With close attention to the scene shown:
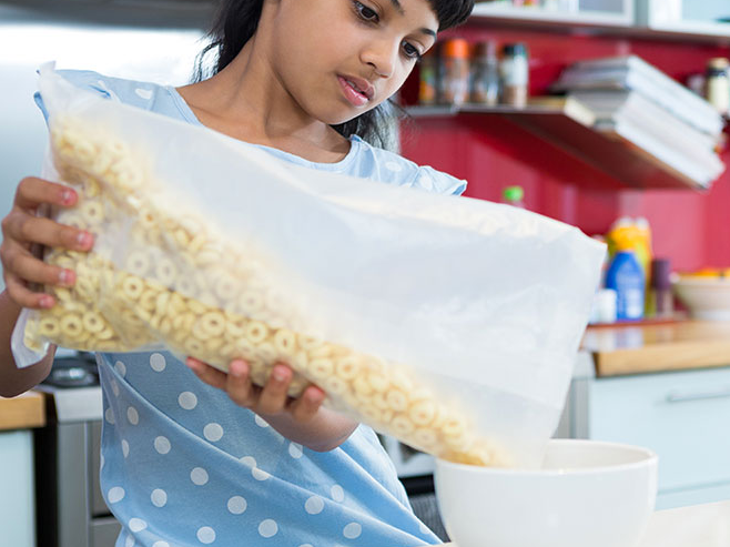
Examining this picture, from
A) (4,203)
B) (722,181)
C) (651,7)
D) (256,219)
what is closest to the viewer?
(256,219)

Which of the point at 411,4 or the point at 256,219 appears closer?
the point at 256,219

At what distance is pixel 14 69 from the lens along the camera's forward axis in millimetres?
2023

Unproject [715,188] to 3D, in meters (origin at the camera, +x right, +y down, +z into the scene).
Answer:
(0.94, -0.23, 3.03)

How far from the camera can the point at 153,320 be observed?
66 cm

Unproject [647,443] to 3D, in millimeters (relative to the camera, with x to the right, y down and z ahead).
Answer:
(515, 310, 2043)

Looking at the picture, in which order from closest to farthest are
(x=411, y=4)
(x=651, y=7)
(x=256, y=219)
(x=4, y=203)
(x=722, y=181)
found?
(x=256, y=219) < (x=411, y=4) < (x=4, y=203) < (x=651, y=7) < (x=722, y=181)

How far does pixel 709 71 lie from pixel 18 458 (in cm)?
203

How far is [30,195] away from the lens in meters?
0.68

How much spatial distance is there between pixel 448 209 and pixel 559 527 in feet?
0.63

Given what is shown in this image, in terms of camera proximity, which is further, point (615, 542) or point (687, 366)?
point (687, 366)

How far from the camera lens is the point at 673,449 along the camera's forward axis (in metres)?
2.08

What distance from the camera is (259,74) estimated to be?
1137 mm

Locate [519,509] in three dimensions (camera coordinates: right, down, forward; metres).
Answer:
(0.09, 0.13, 0.62)

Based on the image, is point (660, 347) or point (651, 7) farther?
point (651, 7)

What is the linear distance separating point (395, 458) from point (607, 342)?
56 centimetres

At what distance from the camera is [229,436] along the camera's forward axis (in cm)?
101

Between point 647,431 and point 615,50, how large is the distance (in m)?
1.17

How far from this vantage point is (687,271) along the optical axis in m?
2.97

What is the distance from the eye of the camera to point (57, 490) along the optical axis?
4.98ft

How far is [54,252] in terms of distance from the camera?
27.0 inches

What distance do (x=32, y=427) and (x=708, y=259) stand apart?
2.06m

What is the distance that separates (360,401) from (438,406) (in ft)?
0.15
